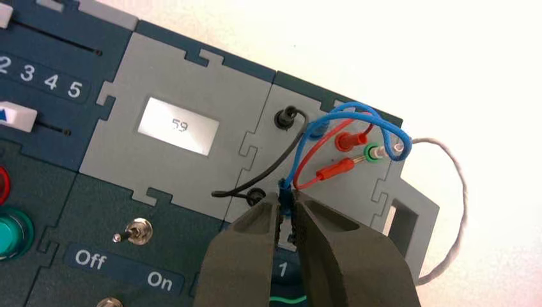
Q: Can you tell how far the toggle switch located at [137, 232] is from the camera? Round it.
A: 17 cm
Q: What's the extra depth of the small display located at [179, 125] beyond the spot at pixel [254, 228]? Round it.
A: 9 cm
Q: Identify whichever of the spot at pixel [209, 182] and the spot at pixel [253, 277] lies farther from the camera.
A: the spot at pixel [209, 182]
Q: Looking at this photo, is the spot at pixel [540, 94] farther from the camera than the spot at pixel [266, 125]? Write 1 for yes and 0 for no.
A: 1
Q: What is the true 3D distance from the small display located at [179, 125] to the toggle switch located at [137, 232]? Round it.
A: 7 cm
Q: Of the spot at pixel [248, 29] and the spot at pixel [135, 150], which has the smaller depth?
A: the spot at pixel [135, 150]
Q: I'm wondering how far the spot at pixel [266, 125] is from the spot at pixel [254, 228]. Round it.
A: 11 cm
Q: Determine the distance from the spot at pixel [248, 29] to the spot at pixel [540, 94]. Round it.
A: 33 cm
